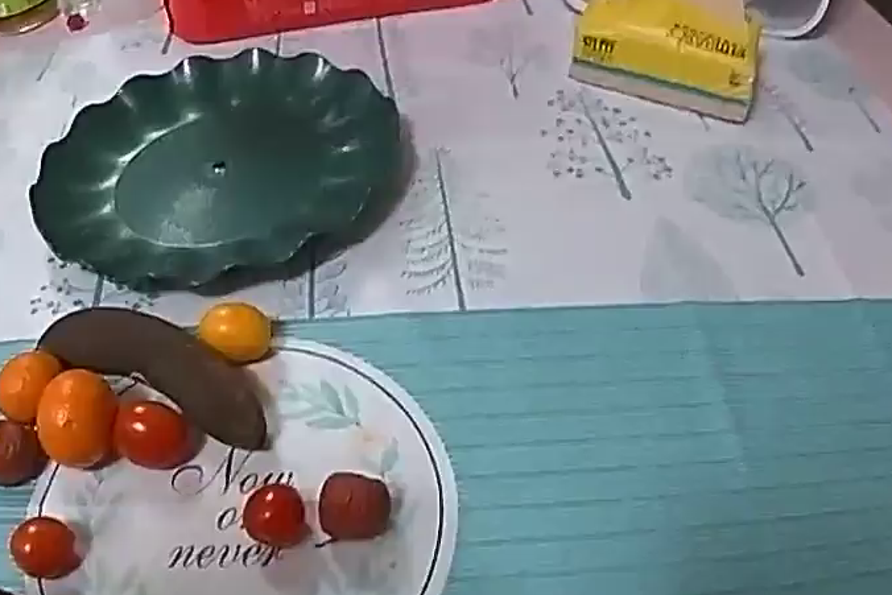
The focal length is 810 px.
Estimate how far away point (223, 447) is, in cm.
38.7
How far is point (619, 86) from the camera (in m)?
0.533
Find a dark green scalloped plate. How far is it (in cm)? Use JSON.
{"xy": [213, 169], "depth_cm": 51.2}
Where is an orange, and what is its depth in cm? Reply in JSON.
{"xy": [74, 418], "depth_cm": 36.2}
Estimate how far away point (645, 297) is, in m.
0.419
